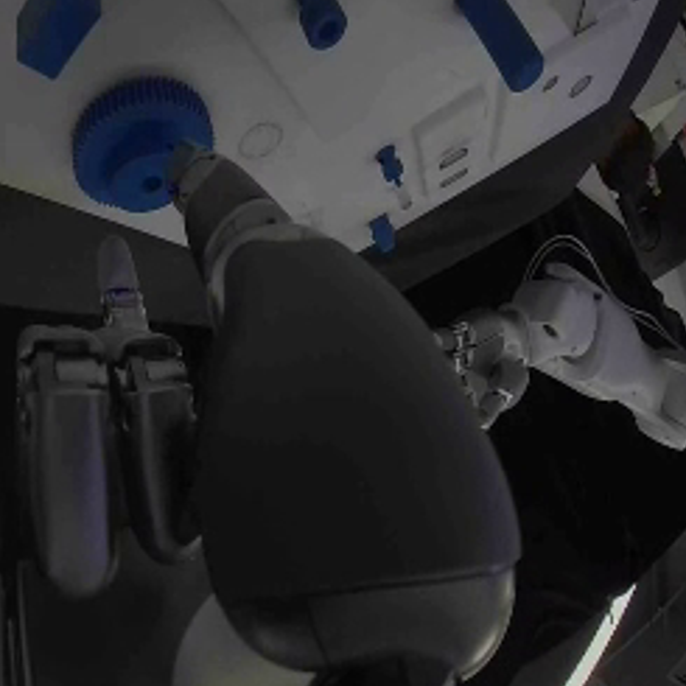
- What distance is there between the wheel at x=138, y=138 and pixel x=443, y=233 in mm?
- Approx. 464 millimeters.
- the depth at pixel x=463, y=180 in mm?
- Approx. 340 millimeters.
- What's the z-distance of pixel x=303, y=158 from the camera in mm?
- Approx. 206 millimeters.
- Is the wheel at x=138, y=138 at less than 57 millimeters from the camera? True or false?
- False.
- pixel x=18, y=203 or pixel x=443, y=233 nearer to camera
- Pixel x=18, y=203.
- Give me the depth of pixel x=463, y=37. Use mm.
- Approx. 148 millimeters.
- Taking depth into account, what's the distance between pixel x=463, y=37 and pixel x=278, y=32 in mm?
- Approx. 92 millimeters.
